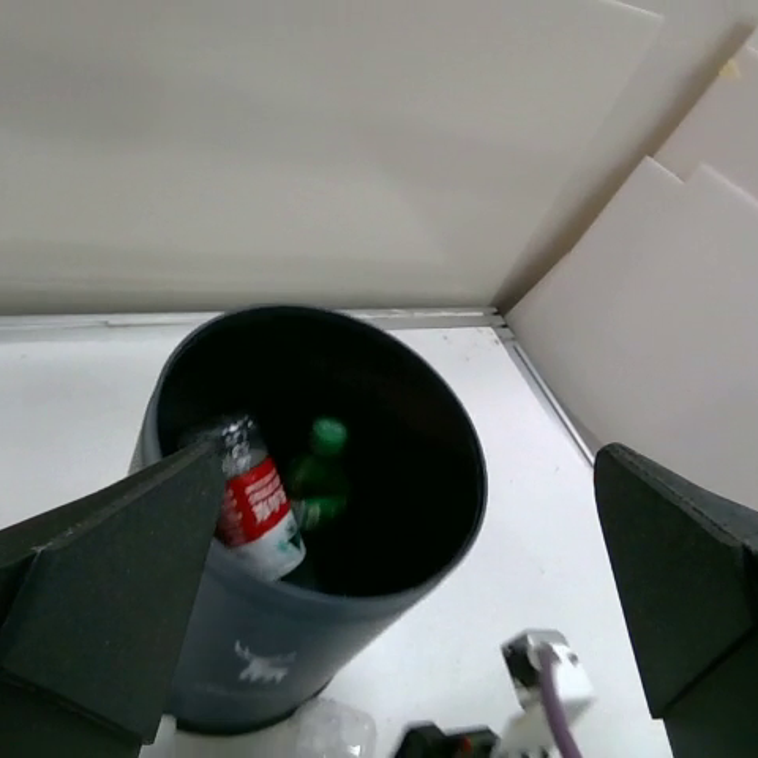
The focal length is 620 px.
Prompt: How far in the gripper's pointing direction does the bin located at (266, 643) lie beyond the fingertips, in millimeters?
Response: Around 26mm forward.

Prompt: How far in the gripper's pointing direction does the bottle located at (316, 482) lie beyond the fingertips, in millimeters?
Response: Around 189mm forward.

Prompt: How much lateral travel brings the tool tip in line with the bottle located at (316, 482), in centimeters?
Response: Looks like 9.1cm to the left.

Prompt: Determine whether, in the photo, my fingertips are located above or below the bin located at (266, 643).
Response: In the photo, the fingertips are above the bin located at (266, 643).

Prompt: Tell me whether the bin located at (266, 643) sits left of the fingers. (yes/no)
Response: Yes

